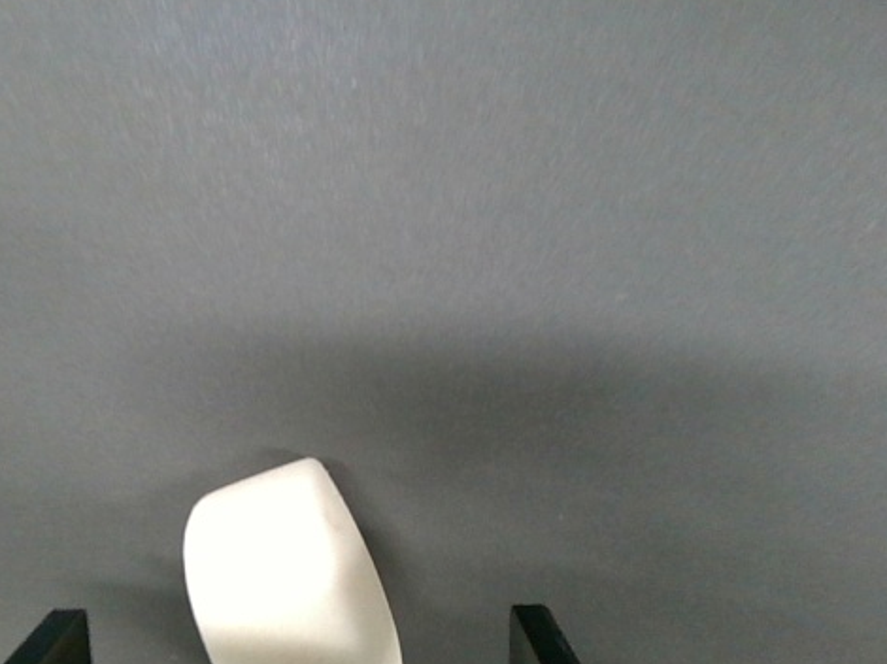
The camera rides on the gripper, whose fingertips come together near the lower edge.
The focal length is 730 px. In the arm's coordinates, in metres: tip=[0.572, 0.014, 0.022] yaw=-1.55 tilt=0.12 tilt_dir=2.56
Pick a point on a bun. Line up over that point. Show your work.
Bun: at (295, 598)
Spot straight below the gripper: (303, 656)
Error right in the picture ≈ 0.000 m
Error up in the picture ≈ 0.018 m
Picture right, in the arm's axes = (cos(yaw), sin(yaw)) = (cos(-1.55), sin(-1.55)) = (0.021, -1.000)
Picture up, in the arm's axes = (-sin(yaw), cos(yaw)) = (1.000, 0.021)
Move = error right × picture right + error up × picture up = 0.000 × (0.021, -1.000) + 0.018 × (1.000, 0.021) = (0.018, 0.000) m
New position = tip + move = (0.572, 0.014) + (0.018, 0.000) = (0.590, 0.014) m
Distance to move = √(0.018² + 0.000²) = 0.018 m
Lined up already (within 0.02 m)? 0.018 < 0.02, so yes
